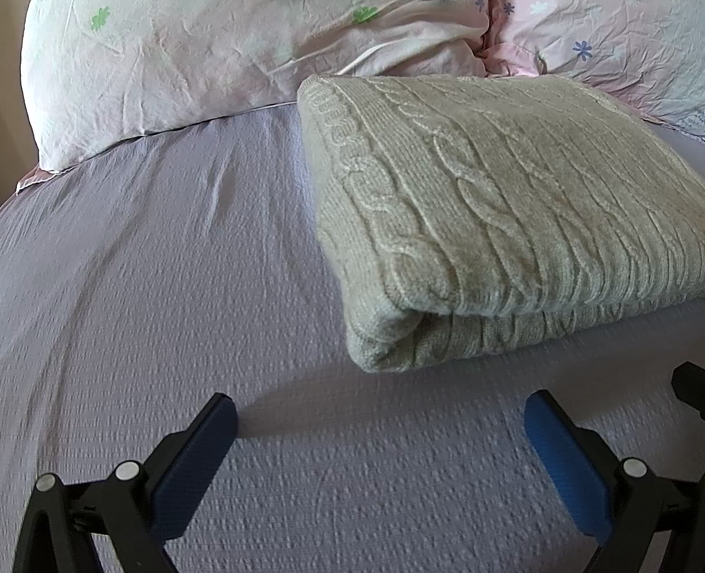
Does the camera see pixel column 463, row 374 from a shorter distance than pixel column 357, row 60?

yes

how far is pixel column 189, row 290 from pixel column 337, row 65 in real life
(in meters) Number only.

0.232

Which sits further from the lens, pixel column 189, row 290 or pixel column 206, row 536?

pixel column 189, row 290

